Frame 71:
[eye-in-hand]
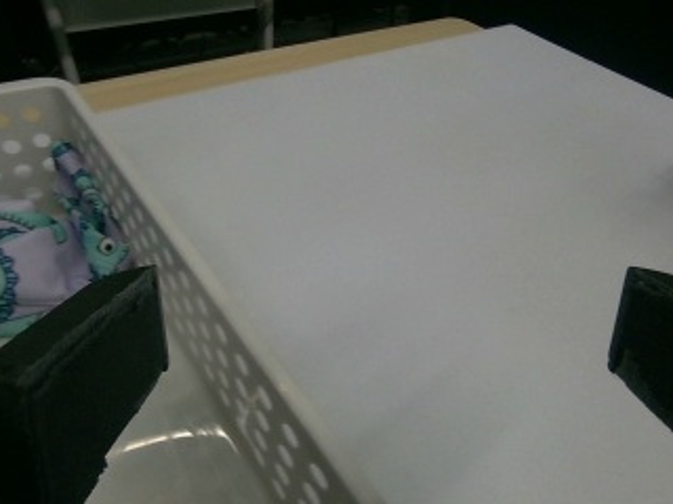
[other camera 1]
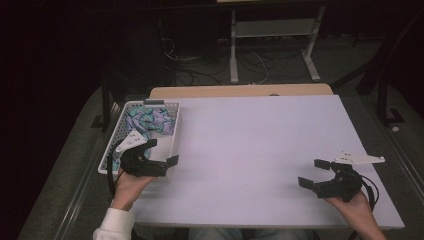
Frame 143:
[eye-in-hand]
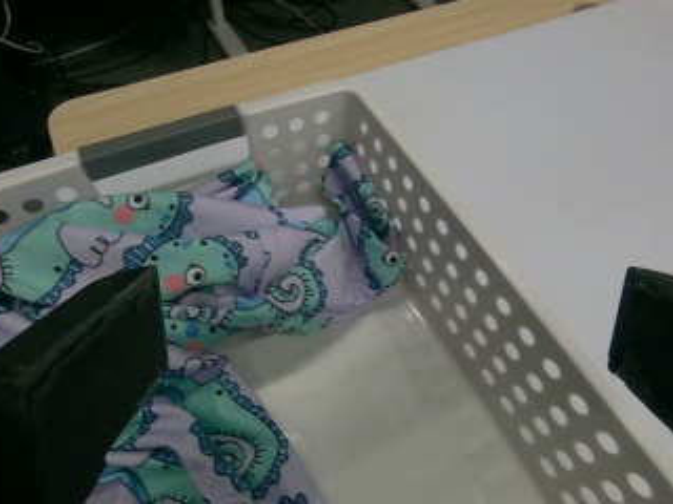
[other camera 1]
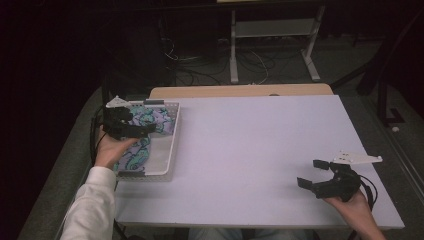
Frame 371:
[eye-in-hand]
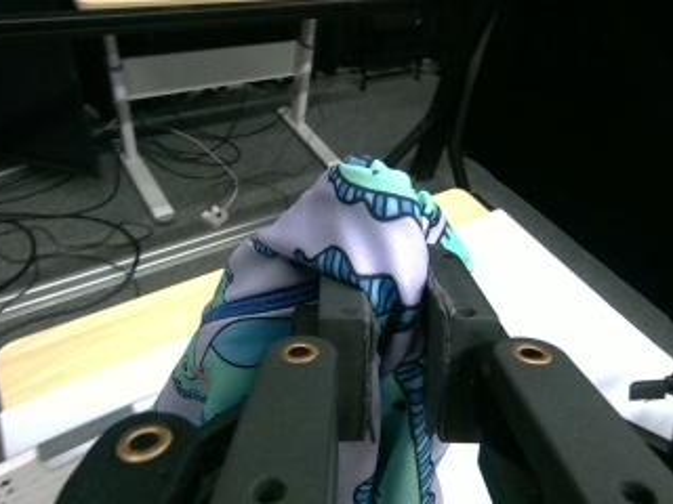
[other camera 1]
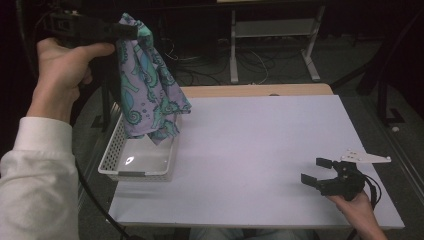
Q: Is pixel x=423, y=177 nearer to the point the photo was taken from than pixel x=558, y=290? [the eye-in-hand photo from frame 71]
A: no
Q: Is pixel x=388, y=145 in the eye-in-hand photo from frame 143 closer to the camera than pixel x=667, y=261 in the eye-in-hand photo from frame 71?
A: yes
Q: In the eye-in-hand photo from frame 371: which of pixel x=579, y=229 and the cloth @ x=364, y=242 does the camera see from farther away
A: pixel x=579, y=229
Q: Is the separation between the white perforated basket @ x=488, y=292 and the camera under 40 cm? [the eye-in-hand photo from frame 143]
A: yes
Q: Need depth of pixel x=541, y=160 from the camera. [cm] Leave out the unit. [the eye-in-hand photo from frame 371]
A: 155.2
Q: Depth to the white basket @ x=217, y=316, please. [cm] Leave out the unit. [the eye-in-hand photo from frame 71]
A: 16.3
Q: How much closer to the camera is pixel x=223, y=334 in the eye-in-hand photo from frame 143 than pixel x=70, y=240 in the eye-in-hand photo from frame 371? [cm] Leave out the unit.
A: 128.3
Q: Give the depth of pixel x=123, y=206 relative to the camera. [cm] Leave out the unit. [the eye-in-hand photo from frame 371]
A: 163.0
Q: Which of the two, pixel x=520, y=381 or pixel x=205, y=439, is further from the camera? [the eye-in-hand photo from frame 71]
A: pixel x=520, y=381
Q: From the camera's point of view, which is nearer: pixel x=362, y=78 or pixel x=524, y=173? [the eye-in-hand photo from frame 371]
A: pixel x=524, y=173
